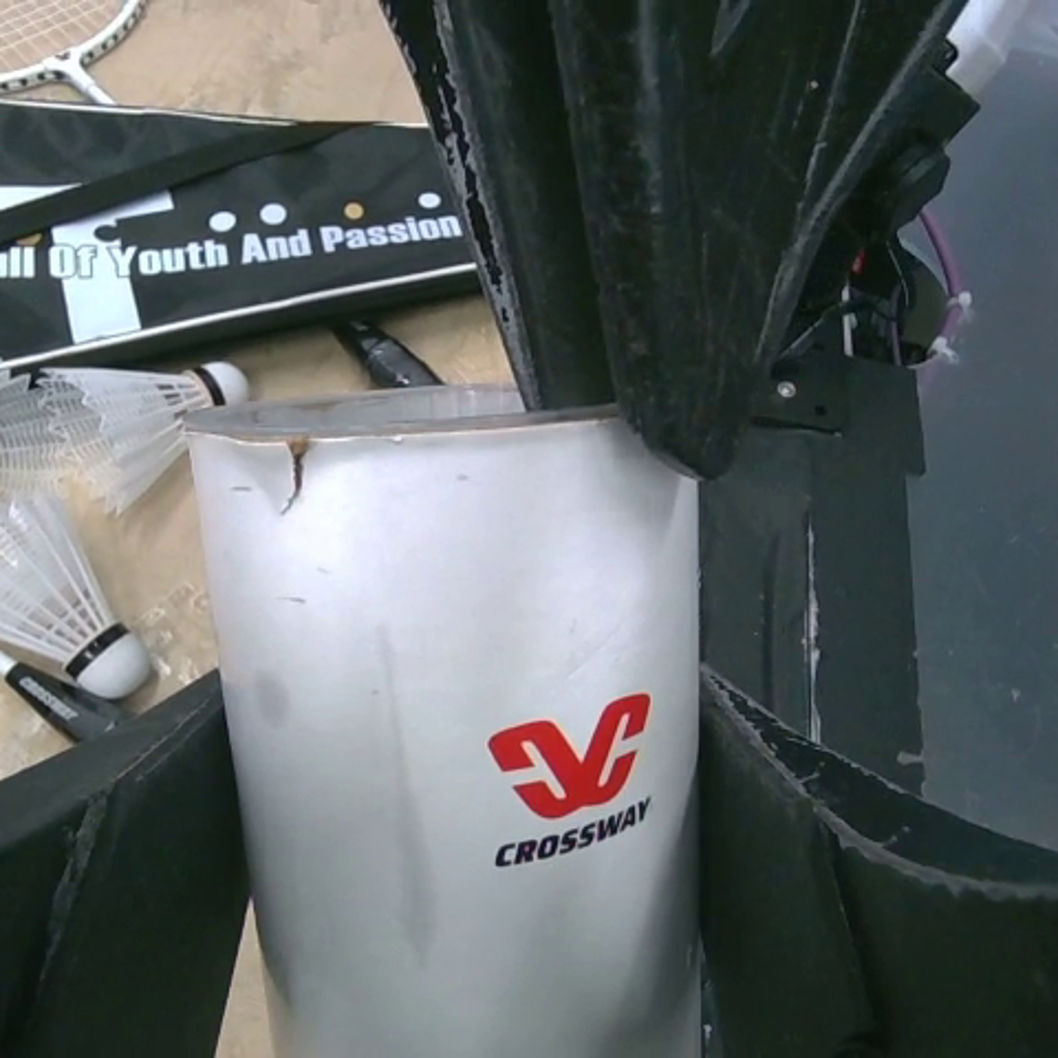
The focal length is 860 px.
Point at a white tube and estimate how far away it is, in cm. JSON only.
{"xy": [455, 574], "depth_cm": 8.5}
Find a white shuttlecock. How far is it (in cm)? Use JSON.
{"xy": [14, 583], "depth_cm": 30.5}
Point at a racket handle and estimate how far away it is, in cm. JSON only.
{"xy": [78, 715], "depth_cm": 31.4}
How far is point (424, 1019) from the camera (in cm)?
9.6
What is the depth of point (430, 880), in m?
0.092
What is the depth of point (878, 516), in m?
0.418
